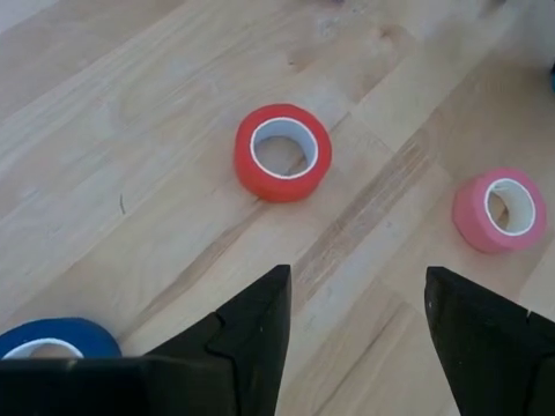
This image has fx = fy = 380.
### Moving 310 millimetres along the pointing direction, do the gripper's fingertips undershoot the red tape roll @ 283,120?
Options: Yes | No
No

### Does the pink tape roll @ 507,183 need to move down or up in the image so that it reaches the red tape roll @ 283,120?
Options: down | up
up

### For the pink tape roll @ 507,183 to end up at the red tape roll @ 283,120, does it shift right or left?
Options: left | right
left

### Would a 120 millimetres advance along the gripper axis leave the fingertips short of the level of the pink tape roll @ 507,183?
Options: No | Yes
Yes

